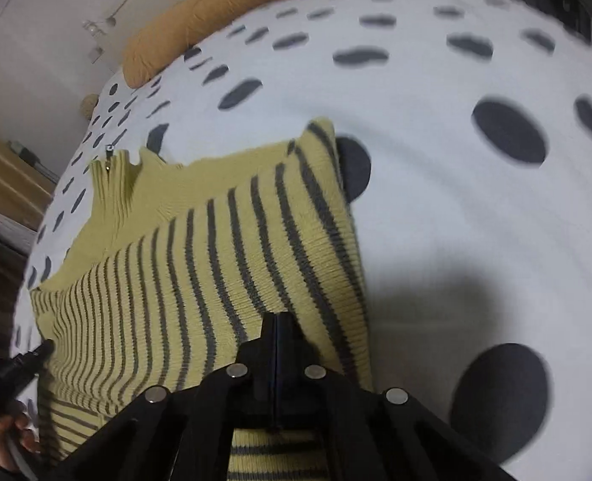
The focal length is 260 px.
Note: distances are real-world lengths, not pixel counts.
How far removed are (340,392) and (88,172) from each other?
733 mm

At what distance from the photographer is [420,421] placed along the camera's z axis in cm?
5.4

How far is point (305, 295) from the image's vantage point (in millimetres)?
122

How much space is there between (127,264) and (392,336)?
214mm

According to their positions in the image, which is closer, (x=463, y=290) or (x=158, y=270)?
(x=463, y=290)

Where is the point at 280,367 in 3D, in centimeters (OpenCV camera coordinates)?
(-0.5, 4.4, 8.2)

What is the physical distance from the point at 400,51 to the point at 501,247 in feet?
0.833

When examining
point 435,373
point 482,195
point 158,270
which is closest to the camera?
point 435,373

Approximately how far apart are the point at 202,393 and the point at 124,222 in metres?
0.288

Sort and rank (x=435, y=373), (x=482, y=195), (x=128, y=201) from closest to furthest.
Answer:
(x=435, y=373) → (x=482, y=195) → (x=128, y=201)

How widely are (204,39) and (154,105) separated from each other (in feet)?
1.372

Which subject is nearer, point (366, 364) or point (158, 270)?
point (366, 364)

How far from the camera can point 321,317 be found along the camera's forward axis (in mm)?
116

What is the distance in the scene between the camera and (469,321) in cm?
11.0

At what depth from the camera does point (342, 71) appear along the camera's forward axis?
9.39 inches

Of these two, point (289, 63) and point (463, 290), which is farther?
point (289, 63)

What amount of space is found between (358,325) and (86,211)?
522 mm

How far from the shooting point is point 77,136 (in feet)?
4.318

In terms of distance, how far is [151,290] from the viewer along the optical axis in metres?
0.174

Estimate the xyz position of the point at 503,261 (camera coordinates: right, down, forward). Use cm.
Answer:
(11.8, 1.0, 11.3)

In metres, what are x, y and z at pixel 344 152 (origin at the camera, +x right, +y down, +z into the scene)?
(0.037, -0.067, 0.188)

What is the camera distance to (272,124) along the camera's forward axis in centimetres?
23.6

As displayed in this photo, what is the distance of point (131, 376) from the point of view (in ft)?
0.490
